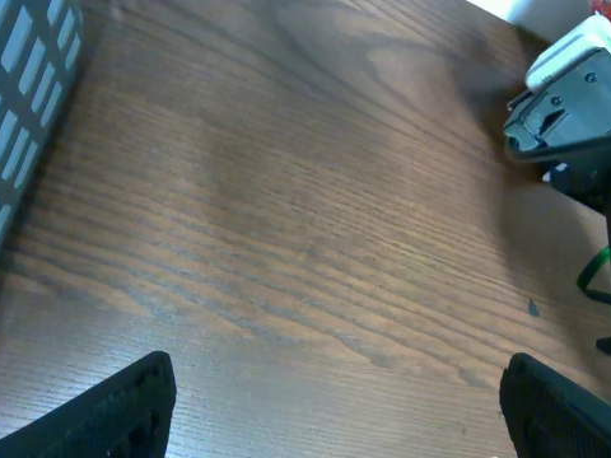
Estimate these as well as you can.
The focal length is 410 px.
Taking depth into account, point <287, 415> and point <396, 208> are 7.1 in apart.
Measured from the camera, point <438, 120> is 14.3 in away.
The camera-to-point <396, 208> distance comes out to 13.4 in.
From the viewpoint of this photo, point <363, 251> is 12.9 in away.
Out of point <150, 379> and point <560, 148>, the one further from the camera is point <560, 148>.
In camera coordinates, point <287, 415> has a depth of 11.6 in.
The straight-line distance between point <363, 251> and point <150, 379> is 9.8 in.
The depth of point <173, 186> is 11.7 in.
